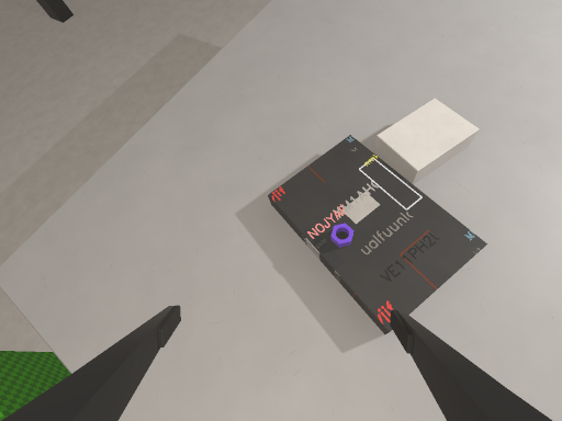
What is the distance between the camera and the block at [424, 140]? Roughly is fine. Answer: roughly 0.31 m
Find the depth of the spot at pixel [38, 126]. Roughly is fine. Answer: roughly 1.70 m
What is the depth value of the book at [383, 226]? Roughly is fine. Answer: roughly 0.29 m
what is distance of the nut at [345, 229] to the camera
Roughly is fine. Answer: roughly 0.28 m
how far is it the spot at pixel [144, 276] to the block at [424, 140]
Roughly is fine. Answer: roughly 0.34 m
